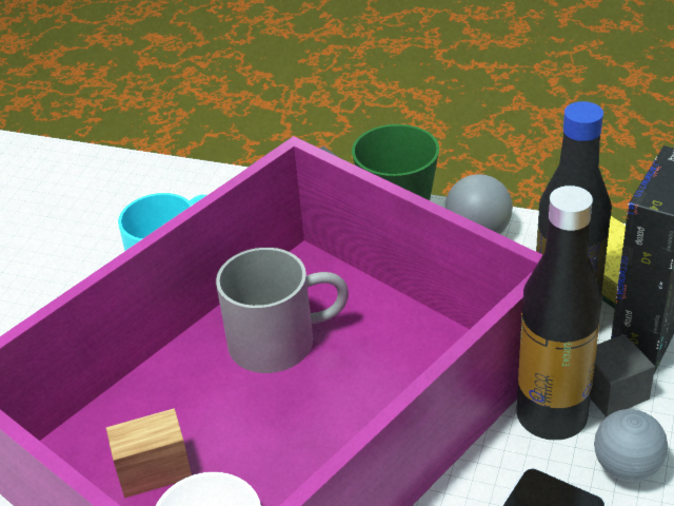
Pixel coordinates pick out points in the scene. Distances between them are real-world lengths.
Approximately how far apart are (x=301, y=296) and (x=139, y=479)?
0.21 metres

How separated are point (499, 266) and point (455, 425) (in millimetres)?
147

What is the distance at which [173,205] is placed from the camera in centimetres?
112.0

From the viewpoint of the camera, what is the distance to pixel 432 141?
3.769ft

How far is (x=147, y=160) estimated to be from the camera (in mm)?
1291

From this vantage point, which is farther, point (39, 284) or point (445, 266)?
point (39, 284)

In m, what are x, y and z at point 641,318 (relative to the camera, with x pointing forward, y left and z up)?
(0.966, -0.256, -0.055)

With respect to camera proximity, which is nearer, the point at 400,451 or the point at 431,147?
the point at 400,451

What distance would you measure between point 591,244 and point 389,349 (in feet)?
0.68

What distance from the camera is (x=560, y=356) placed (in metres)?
0.89

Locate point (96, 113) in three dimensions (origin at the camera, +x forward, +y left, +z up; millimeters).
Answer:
(2795, 585, 339)

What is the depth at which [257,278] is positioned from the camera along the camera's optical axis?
1.05 metres

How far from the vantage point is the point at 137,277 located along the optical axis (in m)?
0.99

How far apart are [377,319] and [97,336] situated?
257mm

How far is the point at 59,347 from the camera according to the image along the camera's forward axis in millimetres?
956

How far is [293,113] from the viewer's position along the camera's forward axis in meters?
2.74

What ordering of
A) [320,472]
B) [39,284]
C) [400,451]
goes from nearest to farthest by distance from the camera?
[320,472] < [400,451] < [39,284]
